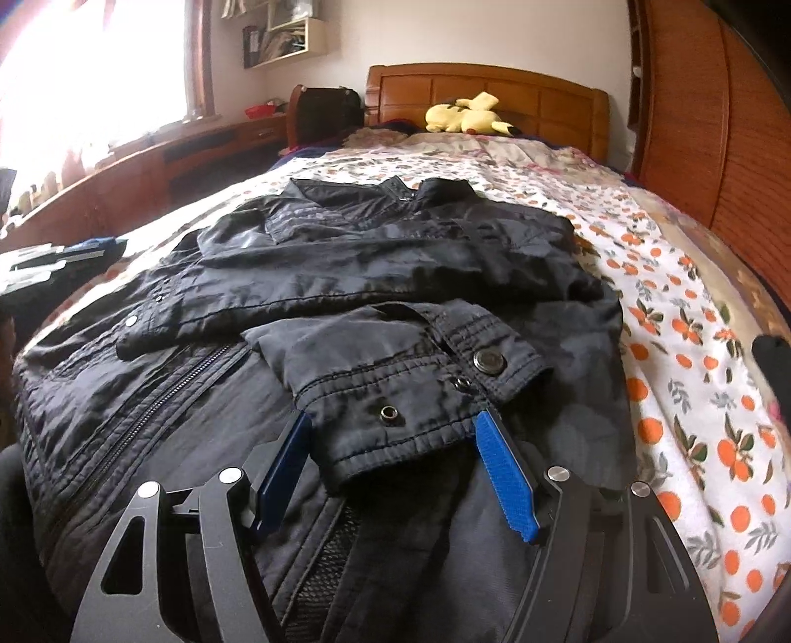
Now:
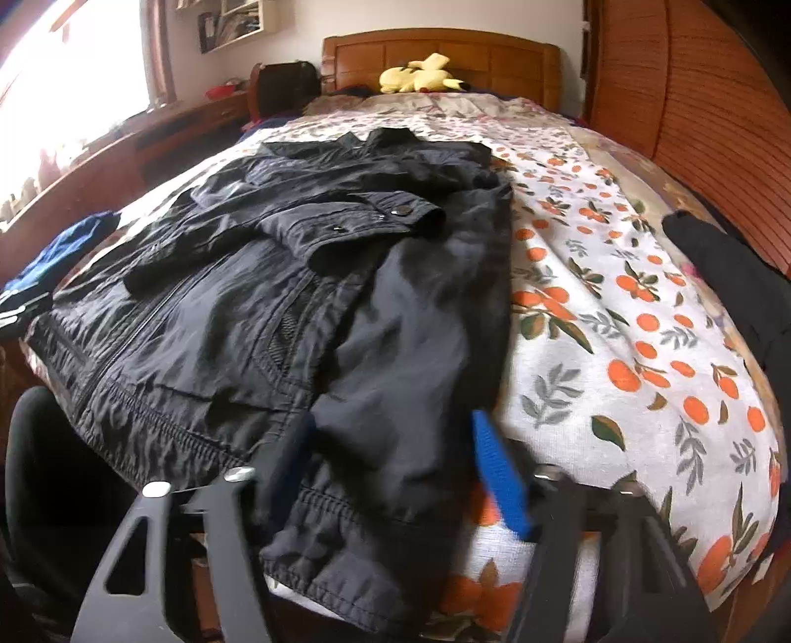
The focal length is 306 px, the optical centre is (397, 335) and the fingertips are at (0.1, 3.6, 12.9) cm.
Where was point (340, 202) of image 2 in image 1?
[387, 320]
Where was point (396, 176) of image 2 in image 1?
[467, 275]
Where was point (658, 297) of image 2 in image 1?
[751, 471]
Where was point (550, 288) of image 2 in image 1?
[663, 495]
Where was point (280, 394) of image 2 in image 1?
out of view
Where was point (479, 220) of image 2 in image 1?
[594, 380]
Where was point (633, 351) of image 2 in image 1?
[722, 575]
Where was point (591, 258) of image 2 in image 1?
[694, 414]
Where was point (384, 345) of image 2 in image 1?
out of view
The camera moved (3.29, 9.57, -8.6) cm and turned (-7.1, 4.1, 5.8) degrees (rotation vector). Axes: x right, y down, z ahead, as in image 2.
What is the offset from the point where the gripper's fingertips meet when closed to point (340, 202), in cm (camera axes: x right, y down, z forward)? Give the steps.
Match in image 1: (387, 320)
Lens distortion: too large to triangulate
Depth ≈ 25.7 cm
Right of the camera ≈ -5.3 cm
Down from the camera ≈ -12.2 cm
Offset = (right, down, depth) − fingertips = (-5.3, -12.2, 25.7) − (0.1, 3.6, 12.9) = (-5.4, -15.8, 12.8) cm
Between the fingers? no
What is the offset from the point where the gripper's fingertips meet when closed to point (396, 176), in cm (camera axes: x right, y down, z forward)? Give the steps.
Match in image 1: (467, 275)
Lens distortion: too large to triangulate
Depth ≈ 29.8 cm
Right of the camera ≈ -0.1 cm
Down from the camera ≈ -17.2 cm
Offset = (right, down, depth) − fingertips = (-0.1, -17.2, 29.8) − (0.1, 3.6, 12.9) = (-0.2, -20.8, 16.9) cm
Between the fingers? no
